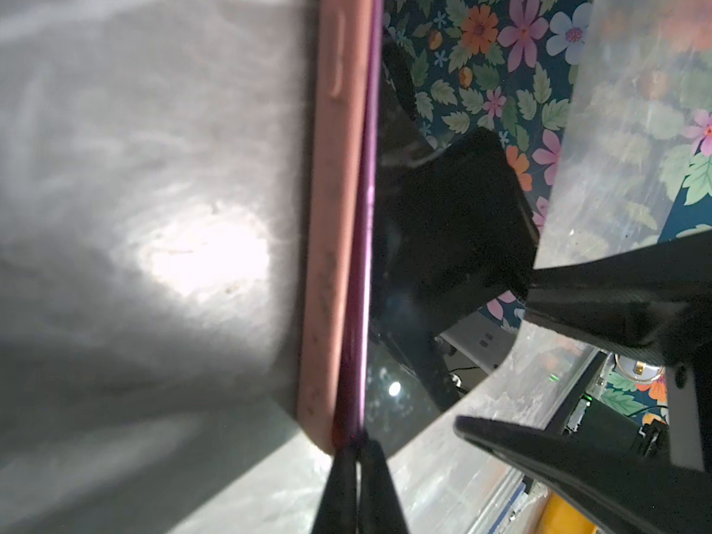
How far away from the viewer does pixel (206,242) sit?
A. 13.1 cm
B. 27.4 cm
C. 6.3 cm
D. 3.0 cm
C
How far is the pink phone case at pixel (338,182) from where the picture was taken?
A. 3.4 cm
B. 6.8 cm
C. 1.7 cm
B
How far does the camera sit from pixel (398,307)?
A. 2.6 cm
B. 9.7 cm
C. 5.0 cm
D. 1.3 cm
B
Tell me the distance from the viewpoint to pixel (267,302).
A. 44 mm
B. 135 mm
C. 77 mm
C
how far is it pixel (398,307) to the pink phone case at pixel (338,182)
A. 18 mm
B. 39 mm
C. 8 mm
B
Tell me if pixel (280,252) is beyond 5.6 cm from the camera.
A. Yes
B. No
A
